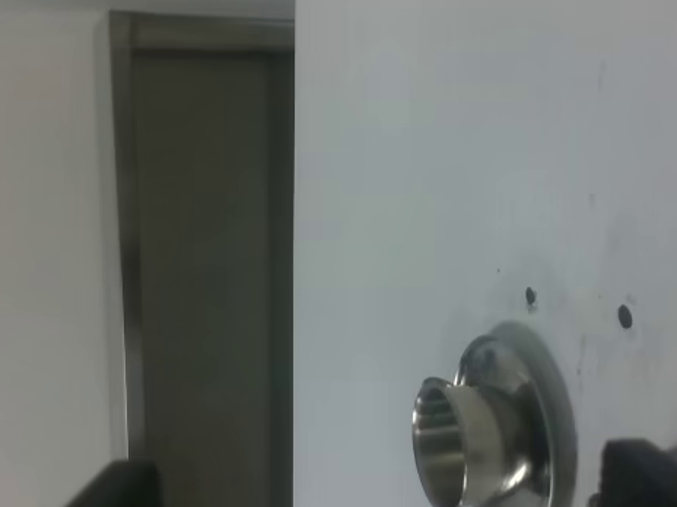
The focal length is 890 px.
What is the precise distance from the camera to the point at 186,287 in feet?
5.415

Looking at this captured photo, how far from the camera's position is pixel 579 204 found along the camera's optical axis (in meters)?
0.337

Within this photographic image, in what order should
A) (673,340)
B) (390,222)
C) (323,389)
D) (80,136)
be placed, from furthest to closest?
(80,136), (323,389), (390,222), (673,340)

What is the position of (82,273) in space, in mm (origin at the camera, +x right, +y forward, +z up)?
(-454, 1584, -35)

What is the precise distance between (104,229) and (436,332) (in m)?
1.212

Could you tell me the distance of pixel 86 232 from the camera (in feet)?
5.164

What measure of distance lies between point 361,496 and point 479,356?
0.234m

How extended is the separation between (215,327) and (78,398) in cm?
27.6

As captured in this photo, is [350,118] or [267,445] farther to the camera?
[267,445]

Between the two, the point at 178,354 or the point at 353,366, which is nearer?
the point at 353,366

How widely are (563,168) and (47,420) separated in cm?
143.7

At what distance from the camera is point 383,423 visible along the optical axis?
55.5 cm

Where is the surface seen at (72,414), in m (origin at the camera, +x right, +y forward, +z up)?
(-0.482, 1.618, -0.292)

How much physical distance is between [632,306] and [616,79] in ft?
0.262

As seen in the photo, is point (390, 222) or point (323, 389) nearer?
point (390, 222)

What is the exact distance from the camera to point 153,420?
167.0 cm

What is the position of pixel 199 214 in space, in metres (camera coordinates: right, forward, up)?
(-0.256, 1.638, 0.071)

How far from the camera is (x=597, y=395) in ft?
1.085

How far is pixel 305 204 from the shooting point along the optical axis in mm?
701

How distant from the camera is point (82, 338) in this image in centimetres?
160.1

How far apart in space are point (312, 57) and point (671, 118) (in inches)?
16.27

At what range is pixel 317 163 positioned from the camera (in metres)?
0.665

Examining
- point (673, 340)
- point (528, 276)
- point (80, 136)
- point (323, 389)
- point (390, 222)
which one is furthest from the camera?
point (80, 136)
